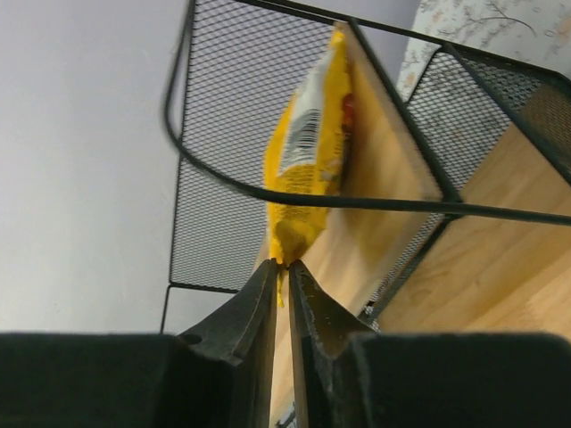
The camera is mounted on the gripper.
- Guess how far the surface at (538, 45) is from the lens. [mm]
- approximately 283 millimetres
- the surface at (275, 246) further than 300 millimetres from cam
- nope
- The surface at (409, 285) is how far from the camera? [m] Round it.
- approximately 0.38 metres
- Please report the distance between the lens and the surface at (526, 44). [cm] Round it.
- approximately 29 centimetres
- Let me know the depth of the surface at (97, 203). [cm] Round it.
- approximately 52 centimetres
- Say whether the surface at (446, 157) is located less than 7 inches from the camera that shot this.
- nope
